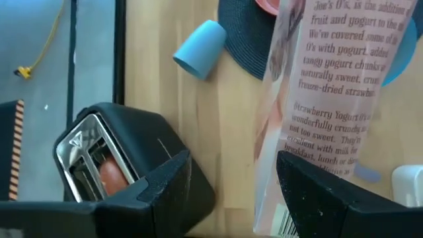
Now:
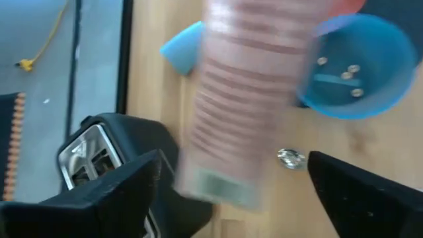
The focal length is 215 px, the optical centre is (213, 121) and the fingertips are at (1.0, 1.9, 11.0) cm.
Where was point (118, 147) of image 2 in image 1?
[116, 137]
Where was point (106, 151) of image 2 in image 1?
[104, 140]
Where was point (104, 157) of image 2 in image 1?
[102, 147]
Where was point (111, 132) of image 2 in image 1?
[108, 122]
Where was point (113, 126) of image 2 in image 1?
[109, 116]
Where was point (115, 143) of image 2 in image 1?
[113, 133]
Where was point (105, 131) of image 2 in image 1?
[102, 120]
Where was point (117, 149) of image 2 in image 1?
[115, 138]
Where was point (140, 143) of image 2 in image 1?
[138, 132]
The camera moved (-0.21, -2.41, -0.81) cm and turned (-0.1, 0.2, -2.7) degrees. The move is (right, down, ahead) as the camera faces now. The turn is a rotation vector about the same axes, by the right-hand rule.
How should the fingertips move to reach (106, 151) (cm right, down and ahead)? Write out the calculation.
Match in image 1: (104, 140)
Lens distortion: small
With the camera's turn undone = (104, 140) rotated by (0.1, -0.2, 2.7) degrees = (102, 134)
Shift in y = 134 - 151 = -17 px
Pixels from centre = 134 - 121 = 13 px
Depth = (focal length * move down - pixels from centre * move ahead) / shift = (215 * (-2.41) - 13 * (-0.81)) / (-17) = (-518.15 - (-10.53)) / (-17) = -507.62 / (-17) = 29.9 cm
Right of the camera = (x - centre x) * depth / focal length = (106 - 213) * 29.9 / 215 = -14.9 cm
Down from the camera = (y - centre y) * depth / focal length = (151 - 121) * 29.9 / 215 = 4.2 cm
From the fingertips = (right, down, depth) - fingertips = (-14.9, 4.2, 29.9) - (1.0, 1.9, 11.0) = (-15.9, 2.3, 18.9) cm
Between the fingers? no
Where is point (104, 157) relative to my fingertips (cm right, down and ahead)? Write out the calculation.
Match in image 1: (102, 147)
Lens distortion: small
With the camera's turn undone = (102, 147) rotated by (0.1, -0.2, 2.7) degrees = (100, 141)
Shift in y = 141 - 157 = -16 px
Pixels from centre = 141 - 121 = 20 px
Depth = (focal length * move down - pixels from centre * move ahead) / shift = (215 * (-2.41) - 20 * (-0.81)) / (-16) = (-518.15 - (-16.2)) / (-16) = -501.95 / (-16) = 31.4 cm
Right of the camera ≈ -16.1 cm
Down from the camera ≈ 5.4 cm
From the fingertips = (right, down, depth) - fingertips = (-16.1, 5.4, 31.4) - (1.0, 1.9, 11.0) = (-17.1, 3.5, 20.4) cm
Between the fingers? no
